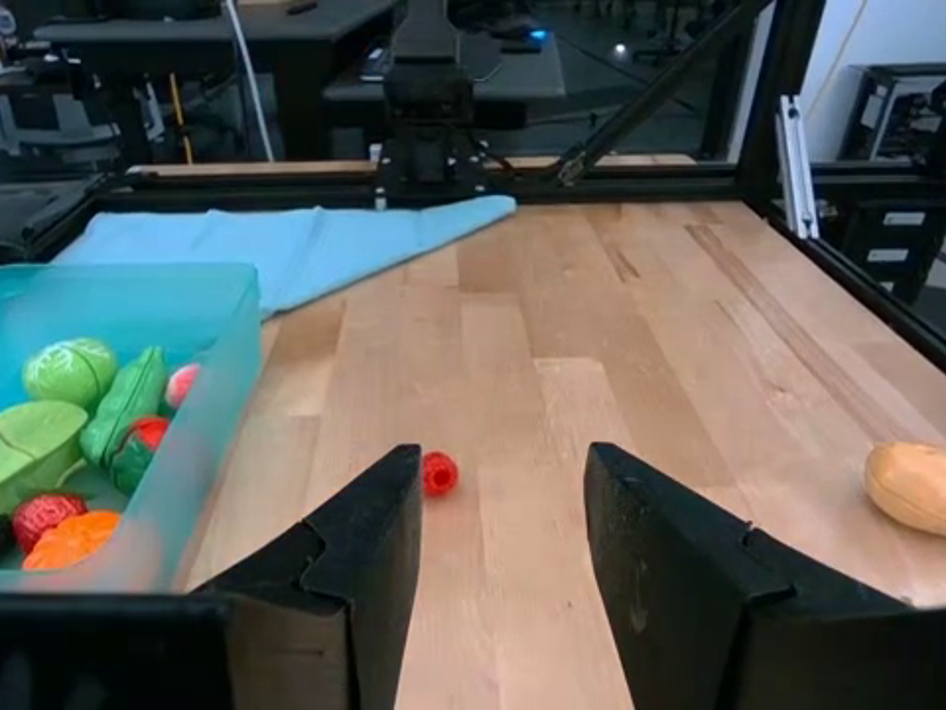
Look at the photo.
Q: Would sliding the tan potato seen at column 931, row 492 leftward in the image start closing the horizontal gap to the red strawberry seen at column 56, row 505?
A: yes
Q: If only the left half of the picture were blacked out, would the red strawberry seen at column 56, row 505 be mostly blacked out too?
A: yes
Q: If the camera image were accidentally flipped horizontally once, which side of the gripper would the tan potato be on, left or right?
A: left
